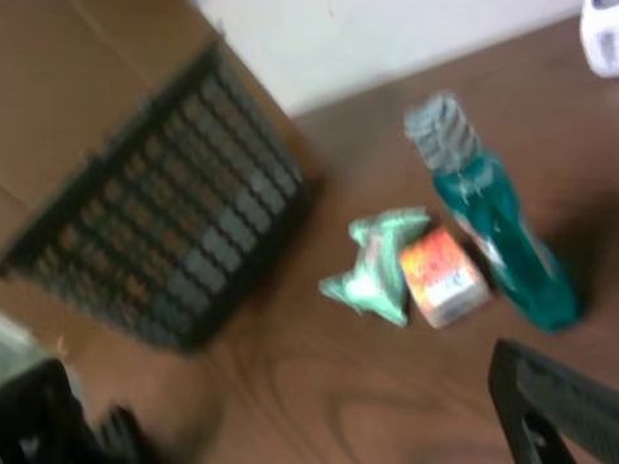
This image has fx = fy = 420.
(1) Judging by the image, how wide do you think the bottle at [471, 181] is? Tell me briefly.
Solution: About 3.3 cm.
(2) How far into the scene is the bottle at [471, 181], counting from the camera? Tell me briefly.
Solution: Estimated at 23.3 cm.
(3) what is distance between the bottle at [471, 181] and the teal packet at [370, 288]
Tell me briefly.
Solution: It comes to 17.0 cm.
